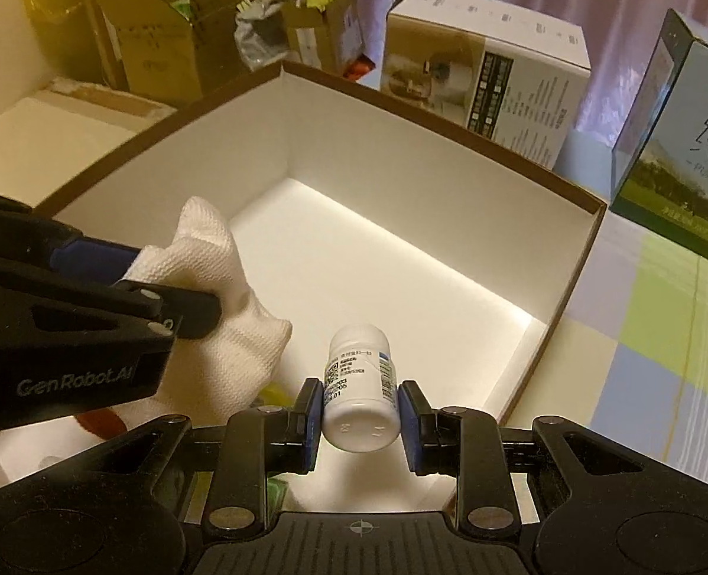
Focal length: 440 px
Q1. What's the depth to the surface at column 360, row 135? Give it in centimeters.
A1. 28.9 cm

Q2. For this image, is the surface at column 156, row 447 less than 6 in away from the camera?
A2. yes

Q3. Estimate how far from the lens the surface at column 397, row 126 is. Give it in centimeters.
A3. 26.4 cm

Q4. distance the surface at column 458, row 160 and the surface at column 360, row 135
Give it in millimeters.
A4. 74 mm

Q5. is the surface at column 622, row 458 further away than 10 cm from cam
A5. no

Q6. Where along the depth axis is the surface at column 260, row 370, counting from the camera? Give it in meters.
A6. 0.163 m

